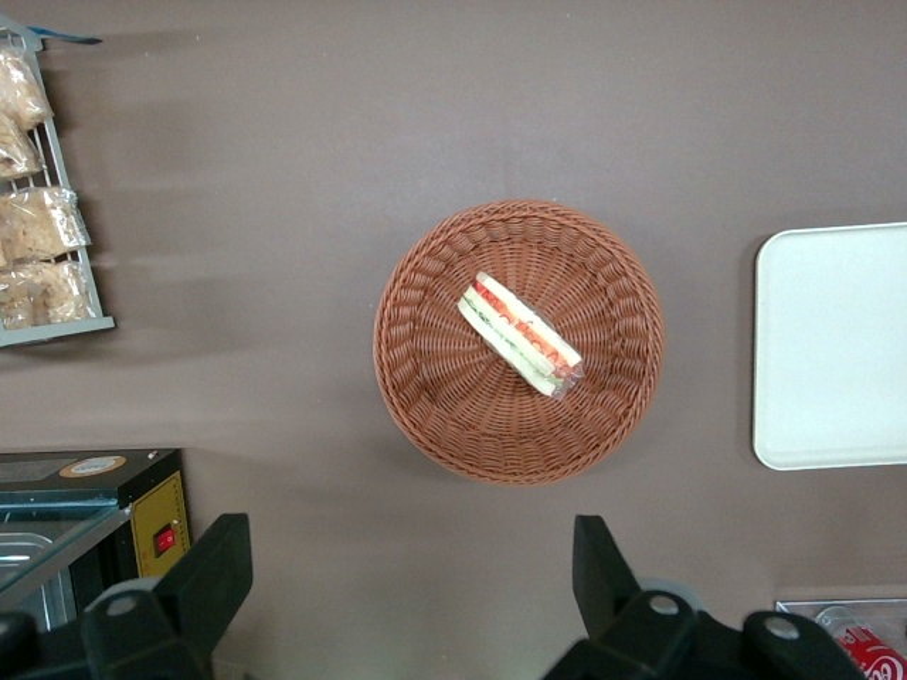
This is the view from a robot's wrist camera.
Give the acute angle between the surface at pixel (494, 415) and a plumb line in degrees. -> 89 degrees.
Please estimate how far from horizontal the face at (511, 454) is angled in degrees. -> 53 degrees.
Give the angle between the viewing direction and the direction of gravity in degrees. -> 9 degrees.
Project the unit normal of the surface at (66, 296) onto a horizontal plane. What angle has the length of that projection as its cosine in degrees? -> 81 degrees.
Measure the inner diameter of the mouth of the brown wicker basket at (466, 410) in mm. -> 273 millimeters.
